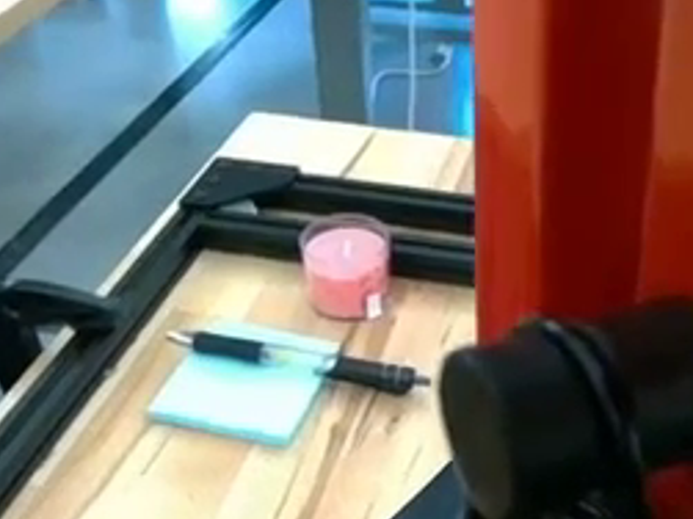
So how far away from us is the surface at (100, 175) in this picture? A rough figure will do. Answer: It's 88 inches away.
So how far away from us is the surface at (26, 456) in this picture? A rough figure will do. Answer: It's 18 inches away.
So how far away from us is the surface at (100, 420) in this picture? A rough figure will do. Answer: It's 19 inches away.
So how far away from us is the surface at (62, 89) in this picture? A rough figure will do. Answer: It's 103 inches away.
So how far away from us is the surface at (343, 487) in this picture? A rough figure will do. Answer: It's 17 inches away.
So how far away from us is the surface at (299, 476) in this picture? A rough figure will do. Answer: It's 17 inches away.
